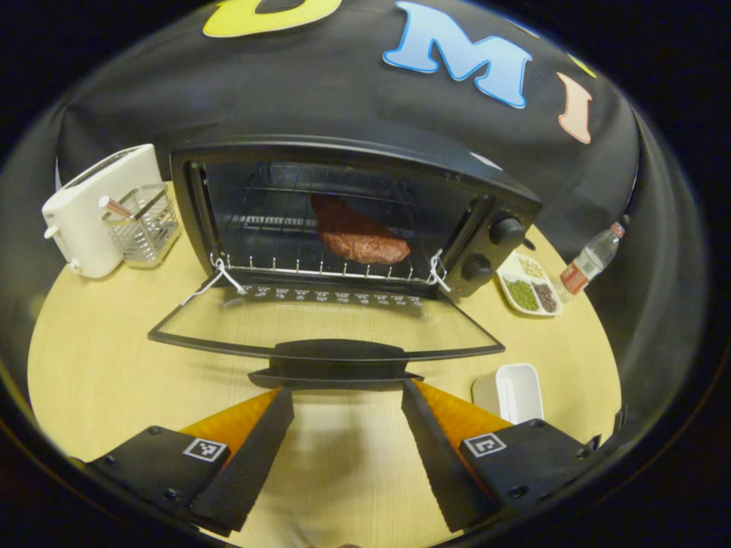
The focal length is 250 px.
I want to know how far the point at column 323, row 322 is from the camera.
Around 26 cm

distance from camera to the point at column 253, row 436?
Around 7 cm

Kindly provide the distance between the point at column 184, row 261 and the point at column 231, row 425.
Around 30 cm

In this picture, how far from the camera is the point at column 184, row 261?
Around 28 cm

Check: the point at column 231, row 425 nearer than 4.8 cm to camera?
No

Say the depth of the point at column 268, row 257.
Around 27 cm

